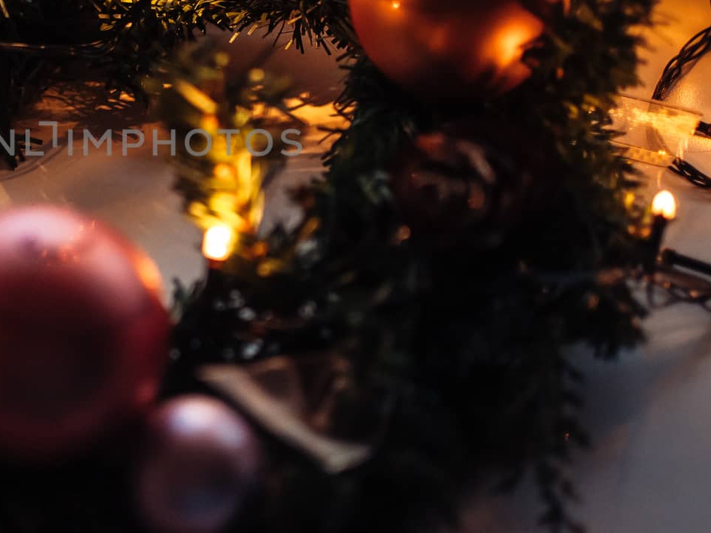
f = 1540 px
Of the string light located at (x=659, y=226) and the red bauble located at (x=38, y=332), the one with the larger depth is the string light.
